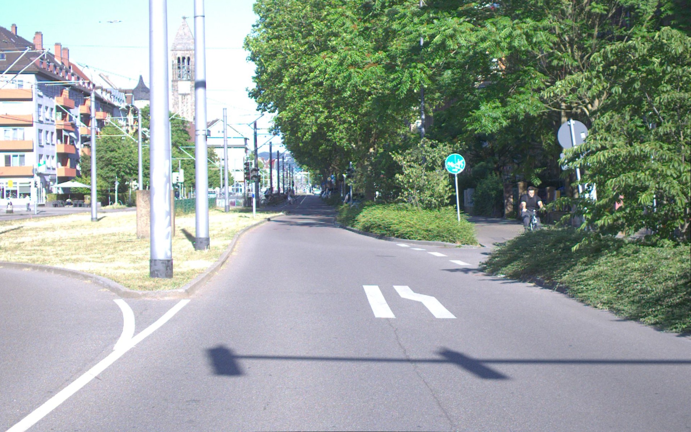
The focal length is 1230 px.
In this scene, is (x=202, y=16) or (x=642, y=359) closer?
(x=642, y=359)

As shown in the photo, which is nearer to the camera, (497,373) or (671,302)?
(497,373)

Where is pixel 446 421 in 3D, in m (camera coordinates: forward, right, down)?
(8.70, 0.73, 1.47)

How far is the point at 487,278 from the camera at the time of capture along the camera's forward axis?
22.8 metres

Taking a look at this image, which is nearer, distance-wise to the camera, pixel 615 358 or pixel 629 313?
pixel 615 358

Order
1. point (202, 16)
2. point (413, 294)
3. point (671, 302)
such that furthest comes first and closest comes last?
point (202, 16) → point (413, 294) → point (671, 302)

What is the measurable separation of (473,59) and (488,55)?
2195 millimetres

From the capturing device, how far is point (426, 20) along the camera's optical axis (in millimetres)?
40331

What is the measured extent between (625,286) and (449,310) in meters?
2.51

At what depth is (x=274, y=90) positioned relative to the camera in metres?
73.7

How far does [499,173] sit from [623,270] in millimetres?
47093

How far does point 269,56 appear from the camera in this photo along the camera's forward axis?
7704cm

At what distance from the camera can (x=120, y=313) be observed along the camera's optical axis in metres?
15.5

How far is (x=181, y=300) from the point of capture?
56.6ft

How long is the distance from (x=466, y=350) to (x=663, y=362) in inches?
76.1

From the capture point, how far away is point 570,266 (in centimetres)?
2063

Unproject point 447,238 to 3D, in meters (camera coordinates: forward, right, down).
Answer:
(36.25, 3.05, 0.78)

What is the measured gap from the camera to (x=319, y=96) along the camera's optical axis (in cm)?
7122

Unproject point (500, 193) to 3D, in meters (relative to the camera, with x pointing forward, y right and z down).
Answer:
(63.96, 8.14, -0.95)

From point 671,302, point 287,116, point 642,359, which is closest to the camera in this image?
point 642,359

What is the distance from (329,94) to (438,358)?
60.1 metres

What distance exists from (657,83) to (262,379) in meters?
9.50

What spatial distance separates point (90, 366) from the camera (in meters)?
10.9
